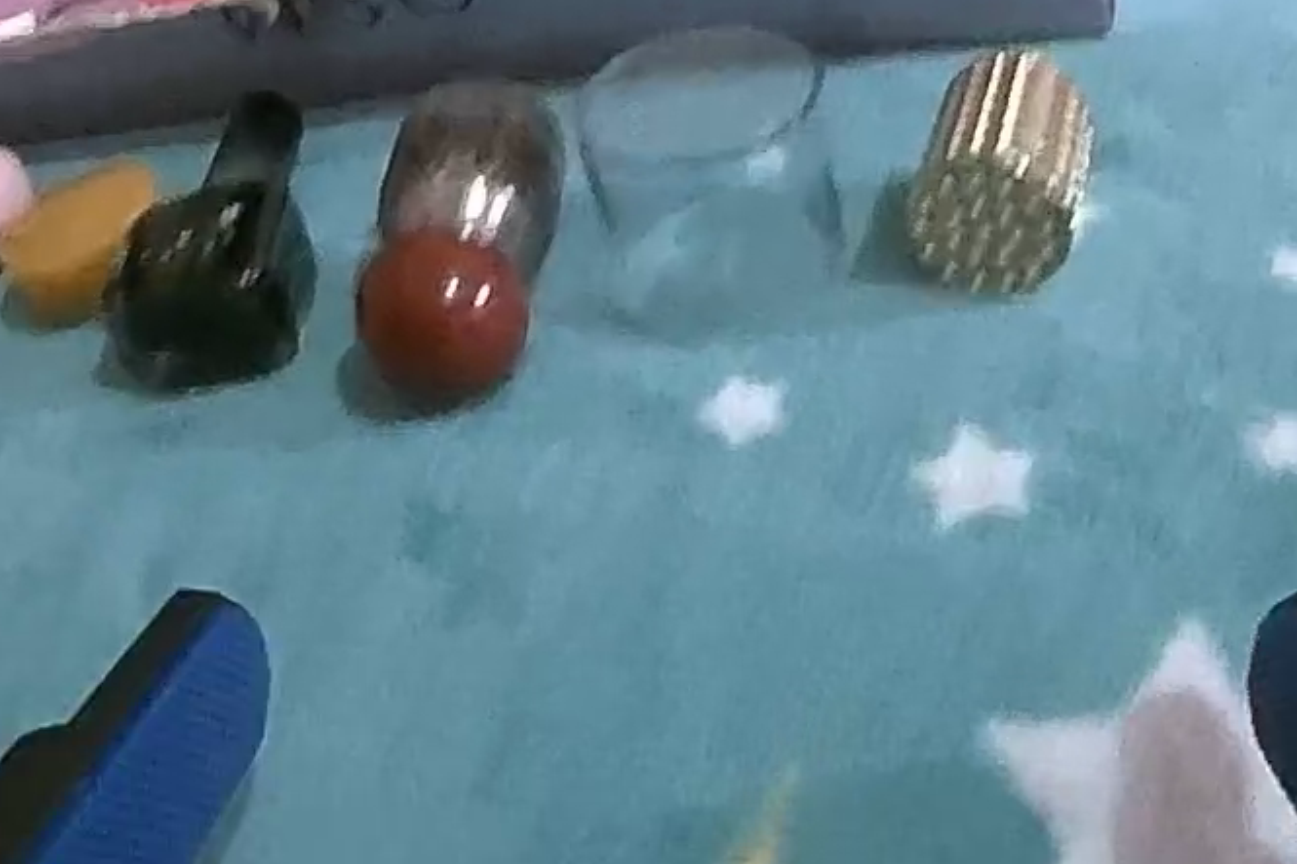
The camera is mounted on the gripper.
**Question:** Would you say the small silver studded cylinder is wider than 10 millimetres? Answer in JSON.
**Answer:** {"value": true}

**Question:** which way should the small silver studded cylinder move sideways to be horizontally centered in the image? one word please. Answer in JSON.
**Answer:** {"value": "left"}

